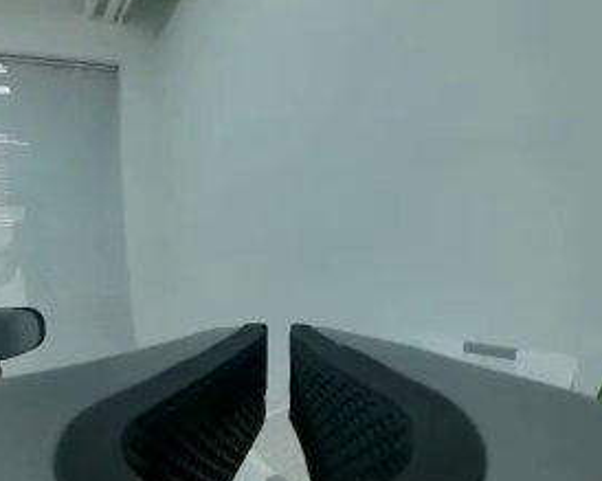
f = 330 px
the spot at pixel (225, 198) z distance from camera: 138.5 centimeters
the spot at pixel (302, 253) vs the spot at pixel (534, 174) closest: The spot at pixel (534, 174)
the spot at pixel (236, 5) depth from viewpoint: 118.0 centimeters
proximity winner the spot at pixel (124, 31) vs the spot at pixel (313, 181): The spot at pixel (313, 181)
